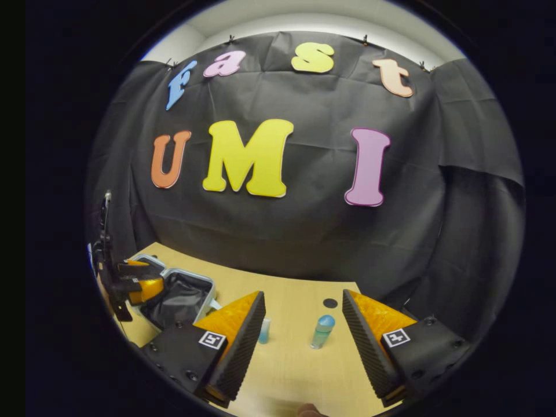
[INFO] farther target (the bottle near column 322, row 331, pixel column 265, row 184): pixel column 265, row 184
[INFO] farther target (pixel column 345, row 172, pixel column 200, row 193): pixel column 200, row 193
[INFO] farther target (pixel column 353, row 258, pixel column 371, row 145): pixel column 353, row 258
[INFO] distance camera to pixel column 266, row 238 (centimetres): 72
